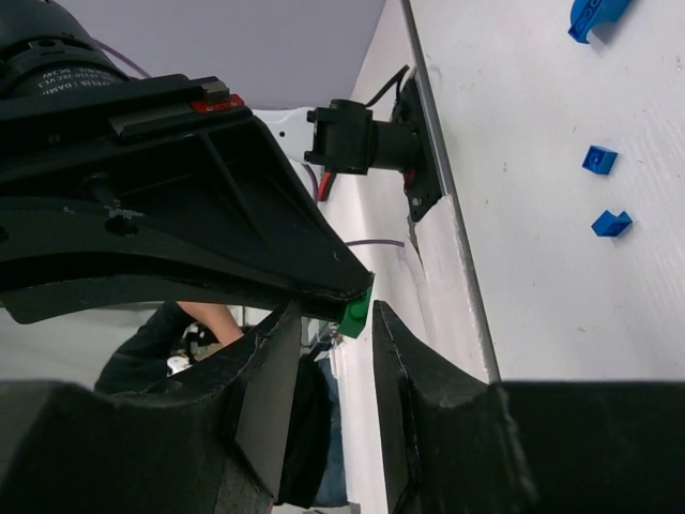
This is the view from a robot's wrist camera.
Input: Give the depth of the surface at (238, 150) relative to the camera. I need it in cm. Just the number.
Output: 16.1
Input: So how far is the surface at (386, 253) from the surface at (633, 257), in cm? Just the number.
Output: 44.4
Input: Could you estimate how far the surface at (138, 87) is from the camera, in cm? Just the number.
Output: 14.4
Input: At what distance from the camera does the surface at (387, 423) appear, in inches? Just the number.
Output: 3.5
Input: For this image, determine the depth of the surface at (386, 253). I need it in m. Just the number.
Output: 0.692
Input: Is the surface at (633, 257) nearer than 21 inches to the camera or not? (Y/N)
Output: Y.
